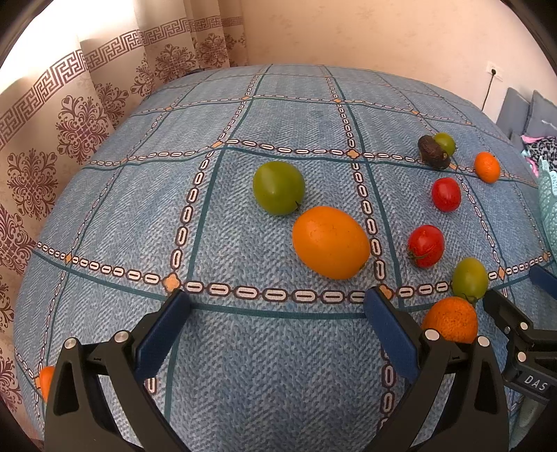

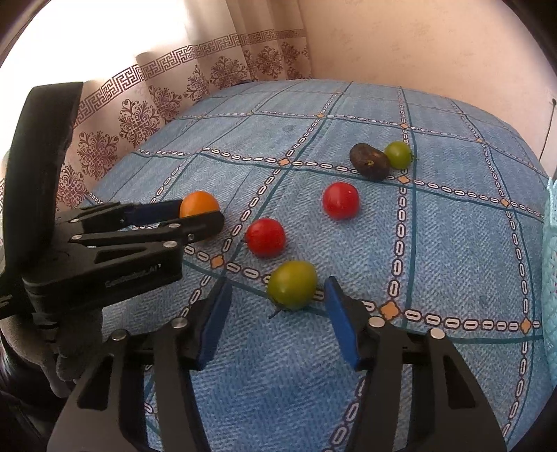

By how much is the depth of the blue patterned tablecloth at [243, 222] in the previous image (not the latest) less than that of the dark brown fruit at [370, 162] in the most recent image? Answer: 2.5 cm
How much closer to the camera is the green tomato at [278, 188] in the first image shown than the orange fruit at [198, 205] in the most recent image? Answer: 3.9 cm
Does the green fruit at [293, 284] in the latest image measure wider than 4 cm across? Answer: No
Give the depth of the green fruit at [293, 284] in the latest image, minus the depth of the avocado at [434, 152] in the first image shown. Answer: -4.1 cm
